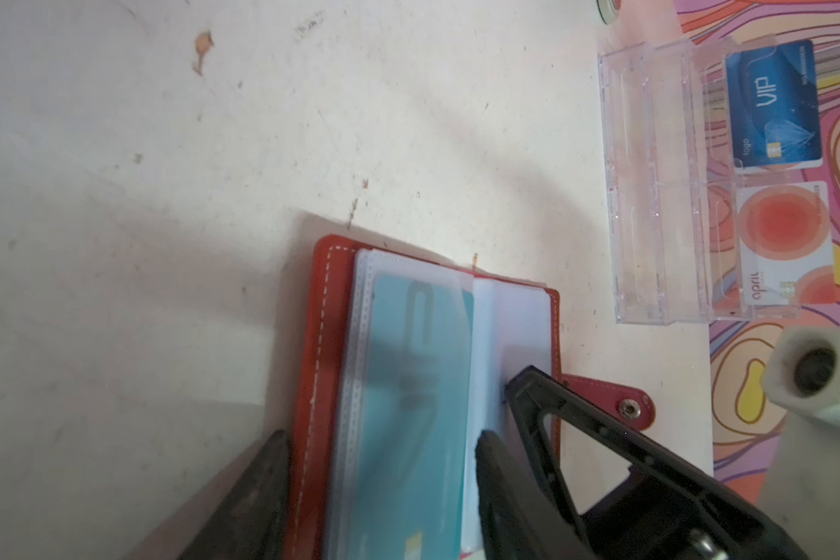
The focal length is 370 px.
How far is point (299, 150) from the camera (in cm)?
10.5
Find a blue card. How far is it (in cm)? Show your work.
Location: (772, 77)
Edges: (769, 47), (778, 164)
Size in pixels = √((778 - 769)² + (164 - 47)²) = 117 px
Physical size ≈ 8.7 cm
Depth = focal length × physical size / size in pixels = 370 × 8.7 / 117 = 27.5 cm
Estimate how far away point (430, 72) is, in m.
0.146
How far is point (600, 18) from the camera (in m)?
0.307
